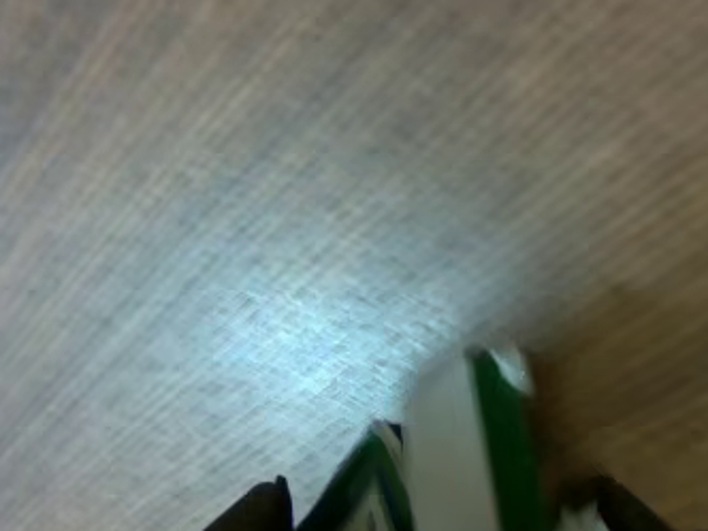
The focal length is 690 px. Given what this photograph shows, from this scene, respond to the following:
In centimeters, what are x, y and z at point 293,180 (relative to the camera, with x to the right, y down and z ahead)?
(-0.9, -1.4, 11.3)

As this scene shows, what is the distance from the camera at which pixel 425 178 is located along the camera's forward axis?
0.331 feet

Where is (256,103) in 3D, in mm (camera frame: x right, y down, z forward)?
(-15, -26, 114)

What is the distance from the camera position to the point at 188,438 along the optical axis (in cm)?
13.7

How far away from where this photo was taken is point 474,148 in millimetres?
96

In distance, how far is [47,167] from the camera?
0.468 feet

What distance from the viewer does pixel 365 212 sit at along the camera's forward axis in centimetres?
10.7

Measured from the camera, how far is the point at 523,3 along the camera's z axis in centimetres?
8.9

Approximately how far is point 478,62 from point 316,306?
4.7 cm

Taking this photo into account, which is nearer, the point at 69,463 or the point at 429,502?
the point at 429,502

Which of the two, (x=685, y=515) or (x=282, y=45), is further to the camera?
(x=282, y=45)

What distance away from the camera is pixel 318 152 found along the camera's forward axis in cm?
11.0

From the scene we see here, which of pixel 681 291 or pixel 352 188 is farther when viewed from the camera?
pixel 352 188

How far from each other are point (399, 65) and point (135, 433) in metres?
0.091

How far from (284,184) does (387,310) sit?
0.026 metres

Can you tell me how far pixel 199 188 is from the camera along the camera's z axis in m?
0.124

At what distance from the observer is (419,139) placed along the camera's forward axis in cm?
10.0

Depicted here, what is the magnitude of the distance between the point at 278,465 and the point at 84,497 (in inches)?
2.19

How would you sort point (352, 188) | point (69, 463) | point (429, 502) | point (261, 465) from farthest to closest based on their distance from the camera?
point (69, 463)
point (261, 465)
point (352, 188)
point (429, 502)

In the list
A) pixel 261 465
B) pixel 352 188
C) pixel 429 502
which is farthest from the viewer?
pixel 261 465

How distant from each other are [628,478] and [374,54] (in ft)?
0.232

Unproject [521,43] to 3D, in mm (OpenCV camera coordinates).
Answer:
(22, -30, 90)

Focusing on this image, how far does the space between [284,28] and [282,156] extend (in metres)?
0.020
